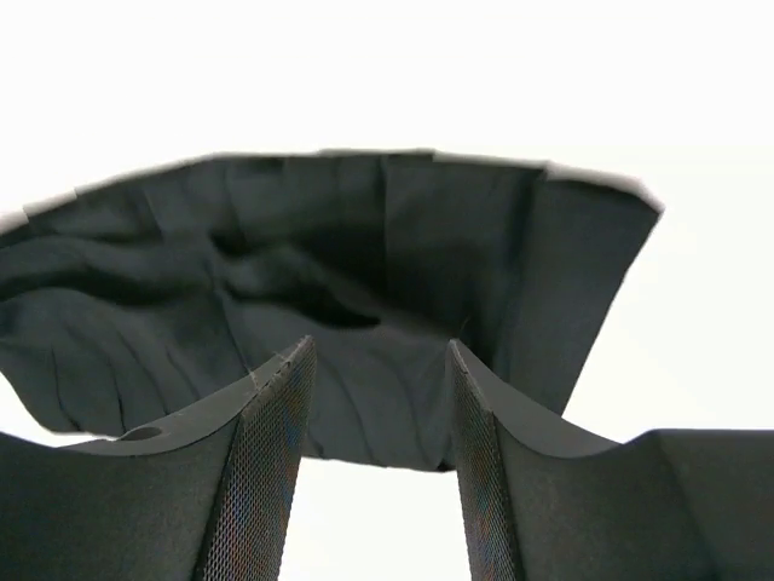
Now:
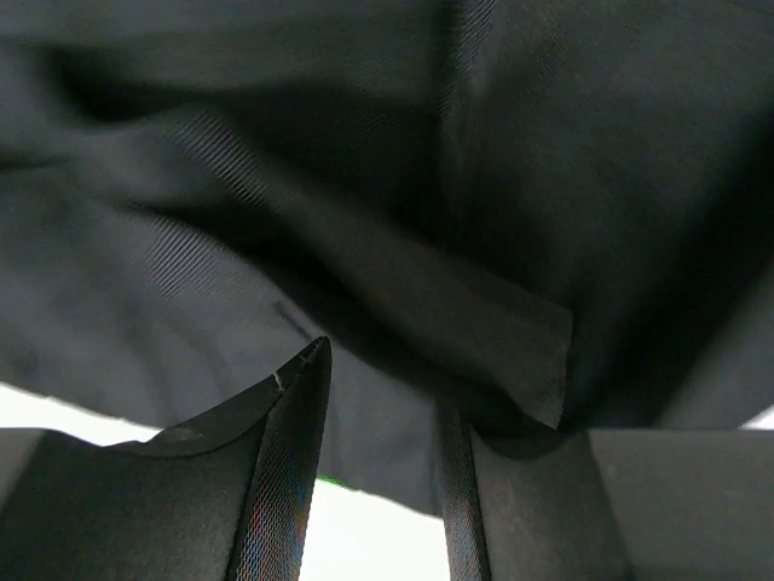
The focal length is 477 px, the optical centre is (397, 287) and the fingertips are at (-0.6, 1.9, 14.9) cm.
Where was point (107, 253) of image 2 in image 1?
[239, 326]
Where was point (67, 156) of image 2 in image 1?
[221, 278]
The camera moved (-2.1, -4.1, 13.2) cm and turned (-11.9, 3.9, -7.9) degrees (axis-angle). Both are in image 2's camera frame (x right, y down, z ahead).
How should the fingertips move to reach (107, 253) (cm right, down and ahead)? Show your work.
Same point in image 1: (239, 326)
Lens distortion: small
With the camera's turn undone = (239, 326) rotated by (11.9, -3.9, 7.9) degrees = (203, 201)
Disparity in x = 203 - 107 = 96 px
Pixels from centre = 203 - 397 = -194 px
Depth = (focal length * move right - pixels from centre * move ahead) / disparity = (477 * (-2.1) - (-194) * 13.2) / 96 = (-1001.7 - (-2560.8)) / 96 = 1559.1 / 96 = 16.2 cm
Right of the camera ~ -10.0 cm
Down from the camera ~ -1.2 cm
From the fingertips = (right, down, depth) - fingertips = (-10.0, -1.2, 16.2) - (-0.6, 1.9, 14.9) = (-9.4, -3.1, 1.3) cm
Between the fingers? no
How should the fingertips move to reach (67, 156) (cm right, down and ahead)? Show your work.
Same point in image 1: (221, 278)
Lens distortion: small
With the camera's turn undone = (221, 278) rotated by (11.9, -3.9, 7.9) degrees = (187, 147)
Disparity in x = 187 - 67 = 120 px
Pixels from centre = 187 - 397 = -210 px
Depth = (focal length * move right - pixels from centre * move ahead) / disparity = (477 * (-2.1) - (-210) * 13.2) / 120 = (-1001.7 - (-2772)) / 120 = 1770.3 / 120 = 14.8 cm
Right of the camera ~ -10.4 cm
Down from the camera ~ -4.1 cm
From the fingertips = (right, down, depth) - fingertips = (-10.4, -4.1, 14.8) - (-0.6, 1.9, 14.9) = (-9.8, -6.0, -0.1) cm
Between the fingers? no
